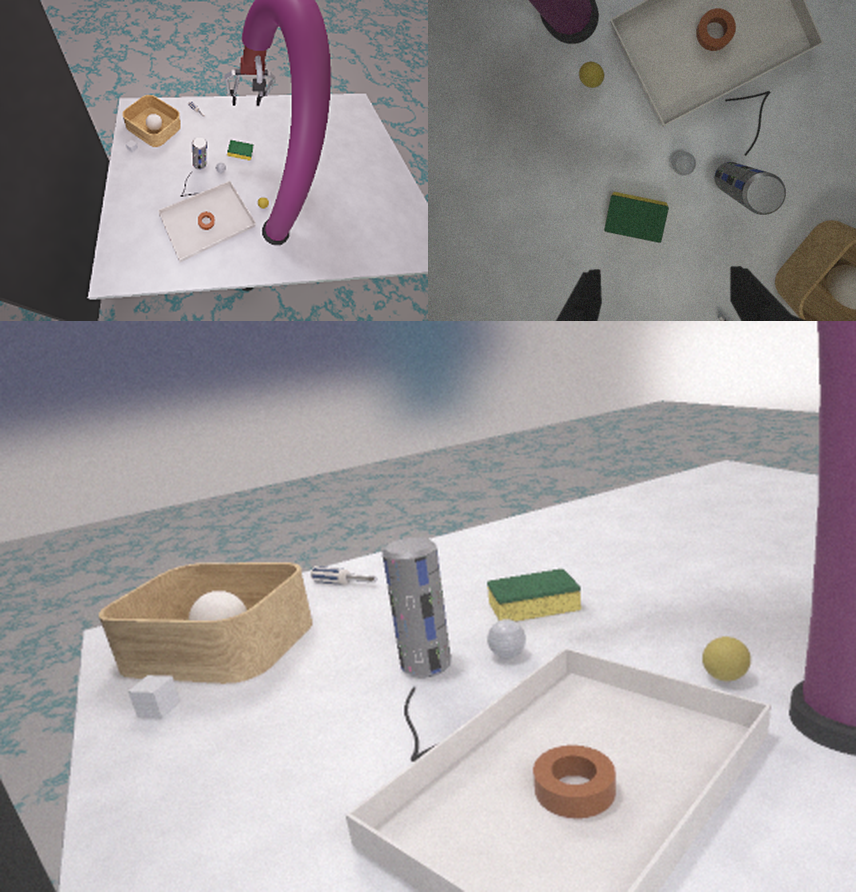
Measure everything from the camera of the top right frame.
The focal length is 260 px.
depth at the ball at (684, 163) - 16 inches
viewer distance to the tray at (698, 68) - 17 inches
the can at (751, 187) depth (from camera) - 12 inches
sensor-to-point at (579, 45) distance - 17 inches
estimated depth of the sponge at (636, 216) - 17 inches
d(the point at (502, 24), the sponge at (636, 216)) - 15 inches
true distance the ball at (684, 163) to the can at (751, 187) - 5 inches
